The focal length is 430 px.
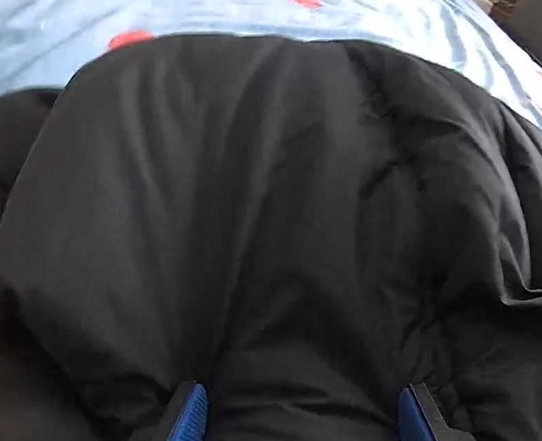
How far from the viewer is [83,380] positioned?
0.098 meters

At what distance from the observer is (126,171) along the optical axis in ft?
0.391

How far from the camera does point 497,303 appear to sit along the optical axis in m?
0.104

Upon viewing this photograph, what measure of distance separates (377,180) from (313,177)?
0.067 ft

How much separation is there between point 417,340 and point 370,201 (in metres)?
0.043

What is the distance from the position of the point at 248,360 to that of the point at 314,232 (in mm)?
39

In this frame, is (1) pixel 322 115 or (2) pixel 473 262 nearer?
(2) pixel 473 262

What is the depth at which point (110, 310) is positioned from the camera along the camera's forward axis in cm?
10.1

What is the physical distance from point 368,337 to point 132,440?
0.207 ft

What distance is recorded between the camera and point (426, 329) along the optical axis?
0.355 ft

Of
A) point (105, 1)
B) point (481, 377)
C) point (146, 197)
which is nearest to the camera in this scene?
point (481, 377)

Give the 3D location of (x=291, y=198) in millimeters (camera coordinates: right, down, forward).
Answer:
(6, -6, 122)

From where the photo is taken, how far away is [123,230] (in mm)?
111

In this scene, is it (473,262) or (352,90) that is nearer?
(473,262)

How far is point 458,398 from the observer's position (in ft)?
0.319

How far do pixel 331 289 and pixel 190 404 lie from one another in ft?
0.151

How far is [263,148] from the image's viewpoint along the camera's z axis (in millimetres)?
130

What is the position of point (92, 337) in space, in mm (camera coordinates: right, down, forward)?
(-45, 28, 96)

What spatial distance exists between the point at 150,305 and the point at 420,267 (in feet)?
0.247

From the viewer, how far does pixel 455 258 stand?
11.1 cm

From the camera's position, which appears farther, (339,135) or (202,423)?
(339,135)

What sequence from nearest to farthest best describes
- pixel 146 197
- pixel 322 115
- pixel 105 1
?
pixel 146 197 < pixel 322 115 < pixel 105 1

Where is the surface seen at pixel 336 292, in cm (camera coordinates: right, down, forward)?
(1.7, 1.8, 10.7)
